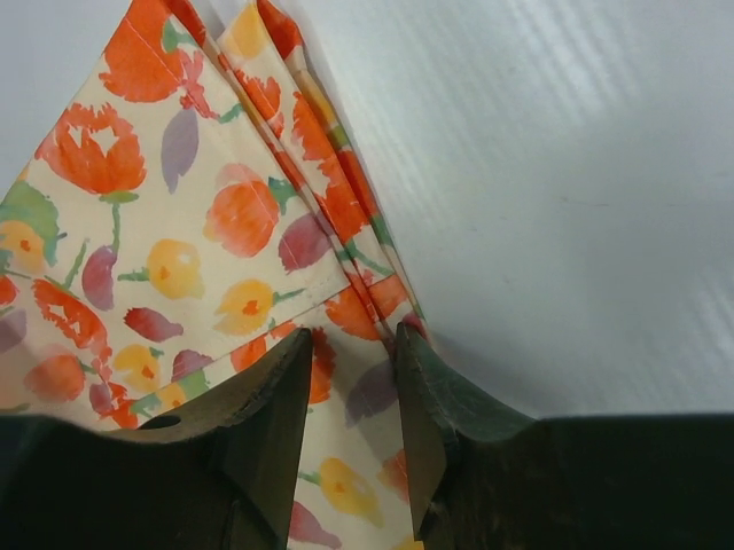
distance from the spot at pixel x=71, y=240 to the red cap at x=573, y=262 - Can't see any red cap.
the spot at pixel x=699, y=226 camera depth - 104 mm.
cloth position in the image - x=172, y=252
